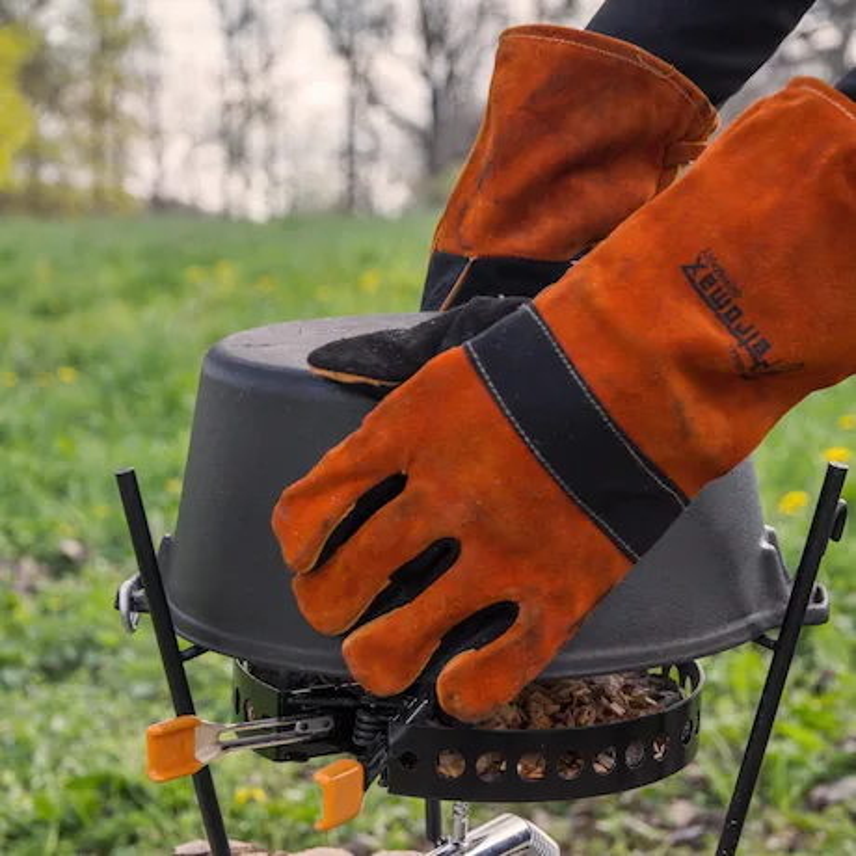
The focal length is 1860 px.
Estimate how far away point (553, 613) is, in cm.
89.2
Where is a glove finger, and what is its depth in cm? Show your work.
Position in the image: (406, 345)
Endpoints: (315, 373), (523, 302)
Size in pixels = √((523 - 315)² + (373 - 302)²) = 220 px
Physical size ≈ 11.2 cm
Distance from the camera = focal length × physical size / size in pixels = 1860 × 11.2 / 220 = 94.7 cm
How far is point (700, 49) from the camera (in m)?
1.065
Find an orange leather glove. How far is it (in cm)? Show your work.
Position in the image: (561, 159)
Endpoints: (427, 307), (654, 58)
Size in pixels = √((654 - 427)² + (307 - 58)²) = 337 px
Physical size ≈ 19.0 cm
Distance from the camera = focal length × physical size / size in pixels = 1860 × 19.0 / 337 = 104.9 cm
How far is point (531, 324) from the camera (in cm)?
90.1
